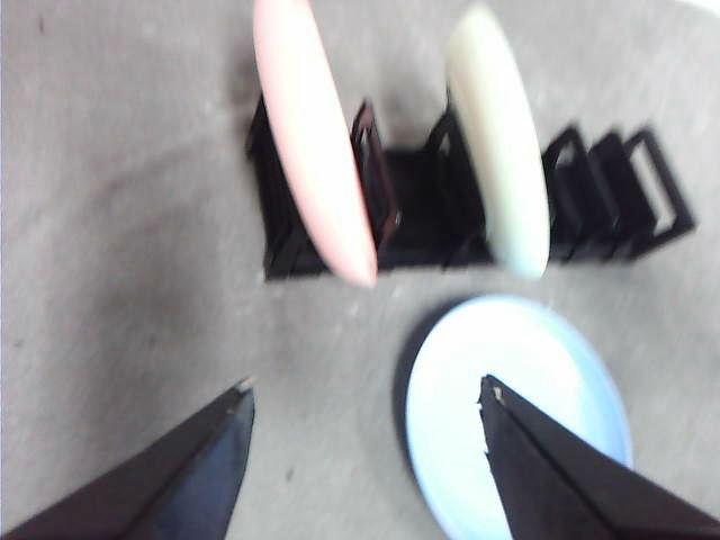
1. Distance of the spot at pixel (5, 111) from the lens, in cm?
35.6 centimeters.
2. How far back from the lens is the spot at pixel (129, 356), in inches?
12.7 inches.
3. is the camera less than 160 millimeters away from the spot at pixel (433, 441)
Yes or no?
No.
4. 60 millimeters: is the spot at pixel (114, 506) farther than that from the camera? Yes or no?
Yes.
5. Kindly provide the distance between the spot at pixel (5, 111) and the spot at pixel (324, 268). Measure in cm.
24.8 centimeters.
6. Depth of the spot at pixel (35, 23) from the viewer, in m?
0.394 meters.
